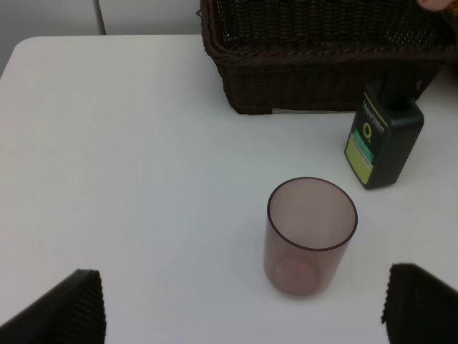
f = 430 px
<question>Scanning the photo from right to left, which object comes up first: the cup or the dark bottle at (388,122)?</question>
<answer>the dark bottle</answer>
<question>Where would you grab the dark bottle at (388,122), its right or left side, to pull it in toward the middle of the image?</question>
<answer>left</answer>
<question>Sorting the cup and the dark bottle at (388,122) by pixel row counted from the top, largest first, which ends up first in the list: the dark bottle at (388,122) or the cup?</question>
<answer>the cup</answer>
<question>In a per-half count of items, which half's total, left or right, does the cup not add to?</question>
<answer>left</answer>
